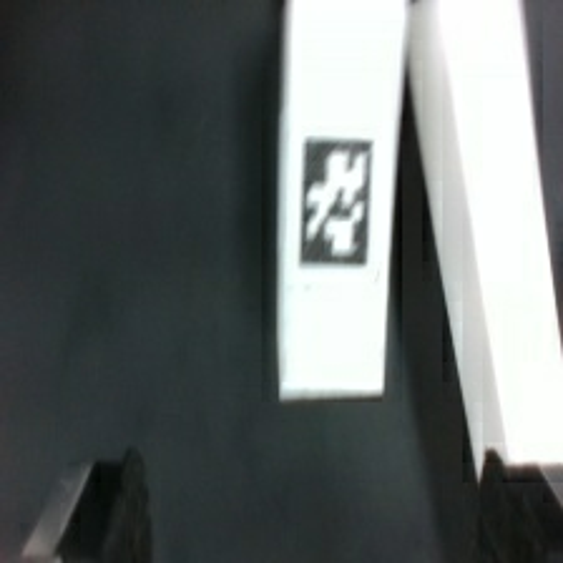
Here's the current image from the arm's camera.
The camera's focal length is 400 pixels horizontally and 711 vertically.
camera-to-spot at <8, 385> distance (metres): 0.139
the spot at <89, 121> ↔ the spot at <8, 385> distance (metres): 0.060
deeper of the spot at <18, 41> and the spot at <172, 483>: spot at <172, 483>
